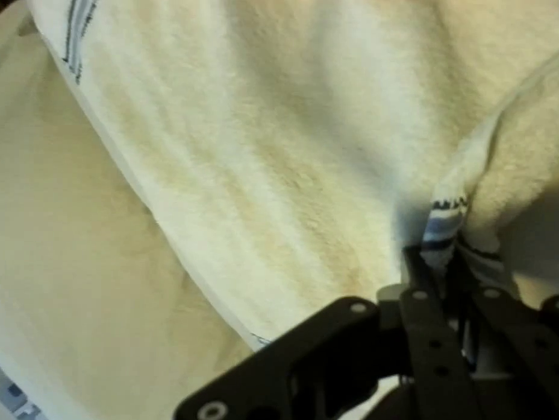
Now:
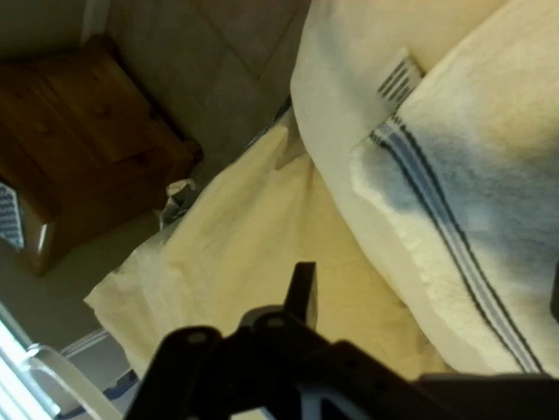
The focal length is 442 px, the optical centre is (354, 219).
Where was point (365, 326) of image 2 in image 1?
[97, 186]
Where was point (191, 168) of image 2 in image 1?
hidden
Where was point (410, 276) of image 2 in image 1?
[100, 123]
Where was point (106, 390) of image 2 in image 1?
out of view
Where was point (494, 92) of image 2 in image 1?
out of view
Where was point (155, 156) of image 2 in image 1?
hidden
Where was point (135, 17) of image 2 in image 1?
out of view
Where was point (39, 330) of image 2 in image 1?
out of view
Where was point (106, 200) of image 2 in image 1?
out of view
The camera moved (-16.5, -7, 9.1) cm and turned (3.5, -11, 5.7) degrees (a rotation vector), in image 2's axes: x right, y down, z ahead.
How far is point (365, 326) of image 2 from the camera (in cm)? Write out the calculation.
In image 1: (97, 186)
Lens distortion: small
Corrected for the turn = (97, 186) rotated by (-3.5, 11, -5.7) degrees = (200, 234)
Shift in x = 200 − 365 = -165 px
Pixels from centre = 200 − 354 = -154 px
Depth = (focal length × move right − pixels from centre × move ahead) / shift = (442 × (-16.5) − (-154) × 9.1) / (-165) = (-7293 − (-1401.4)) / (-165) = -5891.6 / (-165) = 35.7 cm
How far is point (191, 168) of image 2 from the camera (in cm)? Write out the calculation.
In image 1: hidden, so can't triangulate
Estimated depth ≈ 199.1 cm
